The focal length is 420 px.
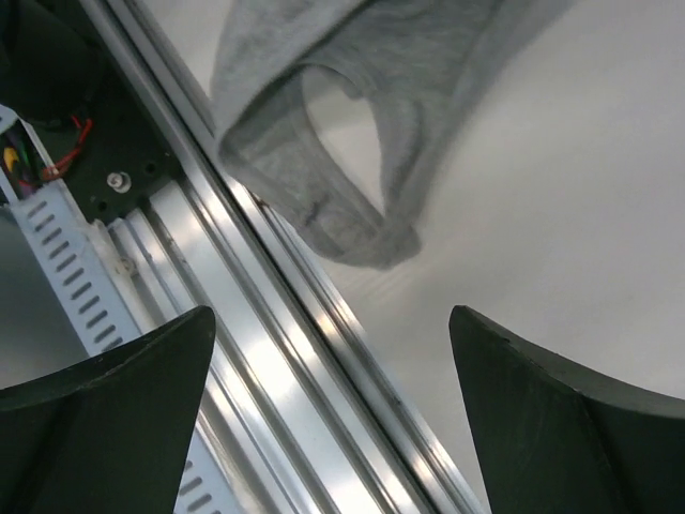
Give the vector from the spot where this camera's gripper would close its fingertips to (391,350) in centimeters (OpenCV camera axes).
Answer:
(3.1, 3.1, 8.8)

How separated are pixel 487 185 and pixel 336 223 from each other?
0.288ft

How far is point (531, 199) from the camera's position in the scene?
22.8 centimetres

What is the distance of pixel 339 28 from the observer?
0.834 feet

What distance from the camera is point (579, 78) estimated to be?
8.98 inches

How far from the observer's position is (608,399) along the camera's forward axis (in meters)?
0.074

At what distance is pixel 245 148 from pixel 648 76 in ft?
0.752

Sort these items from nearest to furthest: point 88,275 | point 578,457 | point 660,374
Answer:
1. point 578,457
2. point 660,374
3. point 88,275

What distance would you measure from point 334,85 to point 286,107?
32 mm

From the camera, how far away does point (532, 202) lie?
22.8 cm

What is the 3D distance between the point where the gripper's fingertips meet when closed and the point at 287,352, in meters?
0.107

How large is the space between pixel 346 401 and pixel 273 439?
49mm

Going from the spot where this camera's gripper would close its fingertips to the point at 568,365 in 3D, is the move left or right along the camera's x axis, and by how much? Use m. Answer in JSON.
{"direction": "right", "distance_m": 0.056}

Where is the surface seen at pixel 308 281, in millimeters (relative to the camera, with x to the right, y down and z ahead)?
(-20, 12, 249)

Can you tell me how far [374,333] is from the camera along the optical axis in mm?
239

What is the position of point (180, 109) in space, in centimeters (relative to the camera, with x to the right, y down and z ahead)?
(-10.6, -9.8, 27.2)

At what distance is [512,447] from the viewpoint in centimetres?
9.8

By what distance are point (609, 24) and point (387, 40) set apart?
0.121m

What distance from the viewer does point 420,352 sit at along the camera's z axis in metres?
0.233

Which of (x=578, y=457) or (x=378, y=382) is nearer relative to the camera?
(x=578, y=457)

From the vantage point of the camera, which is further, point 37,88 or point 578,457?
point 37,88

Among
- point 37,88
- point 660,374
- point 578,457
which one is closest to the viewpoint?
point 578,457

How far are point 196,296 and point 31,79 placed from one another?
0.153 meters

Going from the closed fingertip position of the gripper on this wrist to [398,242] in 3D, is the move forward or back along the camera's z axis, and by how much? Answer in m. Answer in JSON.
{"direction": "forward", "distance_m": 0.091}

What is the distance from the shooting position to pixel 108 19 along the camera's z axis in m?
0.280

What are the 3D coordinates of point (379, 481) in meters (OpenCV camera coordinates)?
(0.021, 0.123, 0.232)

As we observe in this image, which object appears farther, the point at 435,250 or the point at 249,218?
the point at 249,218
